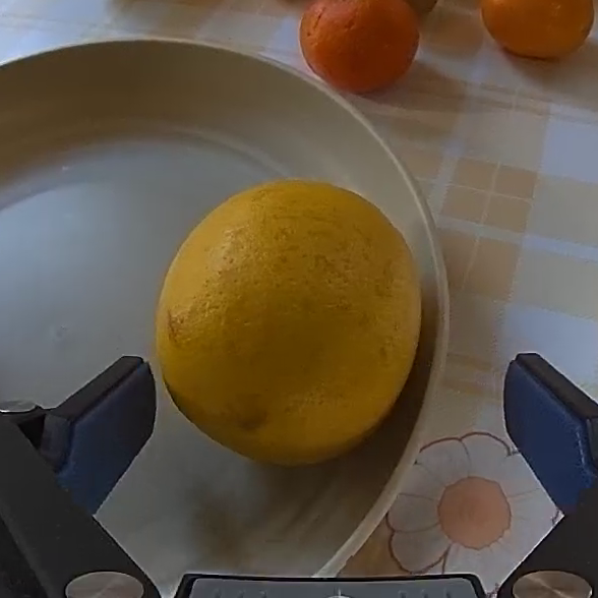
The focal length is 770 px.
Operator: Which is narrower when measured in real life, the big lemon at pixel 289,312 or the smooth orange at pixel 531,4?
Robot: smooth orange
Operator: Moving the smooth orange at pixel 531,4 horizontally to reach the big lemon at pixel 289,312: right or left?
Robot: left
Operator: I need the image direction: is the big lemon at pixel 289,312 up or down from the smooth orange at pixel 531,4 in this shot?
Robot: down
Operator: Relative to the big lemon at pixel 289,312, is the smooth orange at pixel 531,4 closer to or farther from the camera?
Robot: farther
